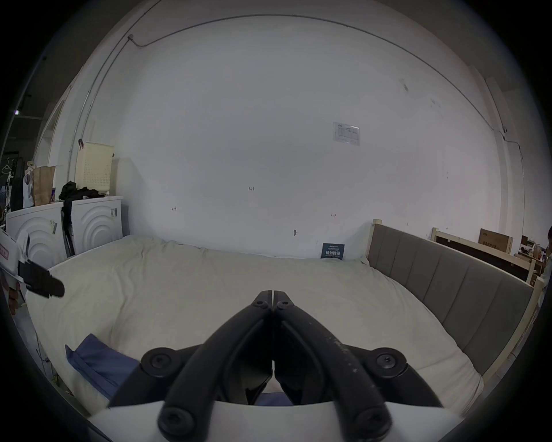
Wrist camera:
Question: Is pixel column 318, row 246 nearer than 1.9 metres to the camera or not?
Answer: yes

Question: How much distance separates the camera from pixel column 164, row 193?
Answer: Judging by eye, pixel column 164, row 193 is 1.145 metres from the camera.

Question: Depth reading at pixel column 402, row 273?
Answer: The z-distance from the camera to pixel column 402, row 273 is 0.662 metres.

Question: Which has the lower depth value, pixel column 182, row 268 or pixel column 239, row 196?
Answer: Of pixel column 182, row 268 and pixel column 239, row 196, nearest the camera position is pixel column 182, row 268.

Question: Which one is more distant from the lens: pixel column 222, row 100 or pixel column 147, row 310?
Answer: Checking pixel column 222, row 100 against pixel column 147, row 310, the farther from the camera turns out to be pixel column 222, row 100.

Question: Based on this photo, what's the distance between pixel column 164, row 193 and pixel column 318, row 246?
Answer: The distance of pixel column 164, row 193 from pixel column 318, row 246 is about 1.311 metres.

